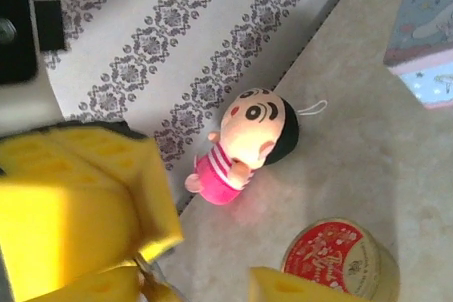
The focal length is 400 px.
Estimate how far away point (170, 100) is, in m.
0.701
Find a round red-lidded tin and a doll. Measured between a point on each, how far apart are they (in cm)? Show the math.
Round red-lidded tin: at (335, 254), depth ≈ 34.6 cm
Doll: at (257, 136), depth ≈ 50.2 cm
Difference in the image plane ≈ 11.4 cm
Depth difference = 50.2 − 34.6 = 15.6 cm
Straight-line distance = √(difference in the image plane² + depth difference²) = √(11.4² + 15.6²) = 19.3 cm
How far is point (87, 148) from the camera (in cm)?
11.9
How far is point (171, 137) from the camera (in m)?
0.717
